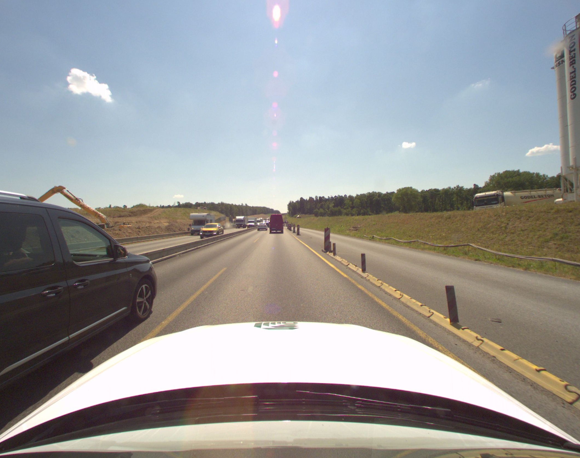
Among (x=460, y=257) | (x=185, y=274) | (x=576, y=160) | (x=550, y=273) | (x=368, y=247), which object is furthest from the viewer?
(x=576, y=160)

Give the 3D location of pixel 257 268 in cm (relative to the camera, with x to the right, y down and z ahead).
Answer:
(-115, 133, 903)

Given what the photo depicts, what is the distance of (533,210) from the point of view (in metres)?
15.2

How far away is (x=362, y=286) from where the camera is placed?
20.7 feet

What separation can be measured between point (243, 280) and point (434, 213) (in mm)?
22968

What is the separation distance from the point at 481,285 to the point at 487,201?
1332 inches

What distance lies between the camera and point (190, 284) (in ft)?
21.8

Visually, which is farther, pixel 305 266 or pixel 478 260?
pixel 478 260

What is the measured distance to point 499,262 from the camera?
426 inches

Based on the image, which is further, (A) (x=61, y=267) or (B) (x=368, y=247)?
(B) (x=368, y=247)

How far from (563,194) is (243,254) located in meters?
36.0

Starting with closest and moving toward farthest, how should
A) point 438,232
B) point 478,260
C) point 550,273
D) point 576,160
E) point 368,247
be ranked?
1. point 550,273
2. point 478,260
3. point 368,247
4. point 438,232
5. point 576,160

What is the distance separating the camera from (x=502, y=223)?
16008 mm

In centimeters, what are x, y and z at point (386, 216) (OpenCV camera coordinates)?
(1216, -160, 3497)

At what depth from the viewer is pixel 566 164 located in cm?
2956

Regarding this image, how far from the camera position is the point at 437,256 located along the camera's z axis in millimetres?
12026

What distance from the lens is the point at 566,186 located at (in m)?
30.1

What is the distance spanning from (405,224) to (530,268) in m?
18.5

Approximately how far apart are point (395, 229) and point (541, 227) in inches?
555

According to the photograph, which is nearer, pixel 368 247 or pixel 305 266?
pixel 305 266

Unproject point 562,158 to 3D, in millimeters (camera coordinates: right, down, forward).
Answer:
(28521, -7374, 30057)

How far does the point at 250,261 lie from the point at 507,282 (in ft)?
25.6

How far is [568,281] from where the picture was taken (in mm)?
7150
